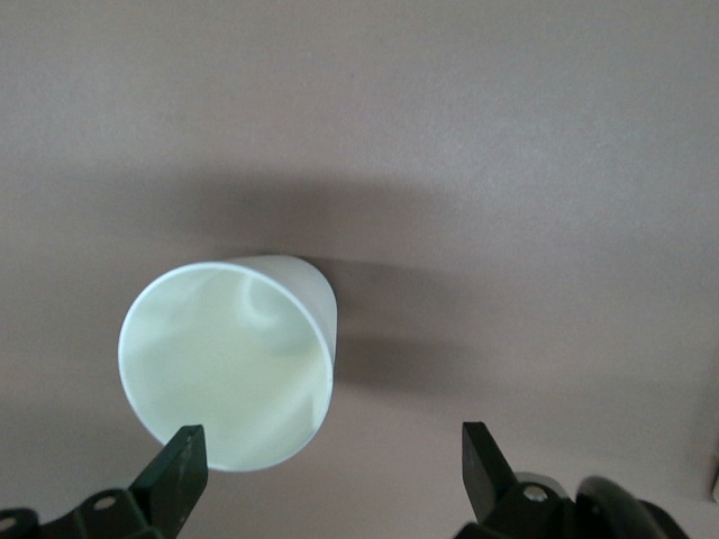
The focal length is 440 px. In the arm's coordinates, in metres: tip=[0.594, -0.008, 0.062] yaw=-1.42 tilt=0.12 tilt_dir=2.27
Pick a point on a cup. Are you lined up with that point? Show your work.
Cup: pixel (229, 366)
Going straight down, the gripper lands at: (352, 365)
Gap right in the image: about -0.053 m
Gap up in the image: about 0.010 m
Image right, in the arm's axes = (cos(yaw), sin(yaw)) = (cos(-1.42), sin(-1.42)) = (0.150, -0.989)
Image up, in the arm's axes = (-sin(yaw), cos(yaw)) = (0.989, 0.150)
Move = gap right * image right + gap up * image up = -0.053 * (0.150, -0.989) + 0.010 * (0.989, 0.150) = (0.002, 0.054) m
Goal = tip + move = (0.594, -0.008) + (0.002, 0.054) = (0.596, 0.046) m
Length of the move = sqrt(0.002^2 + 0.054^2) = 0.054 m
Lined up (within 0.02 m)? 0.054 >= 0.02, so no
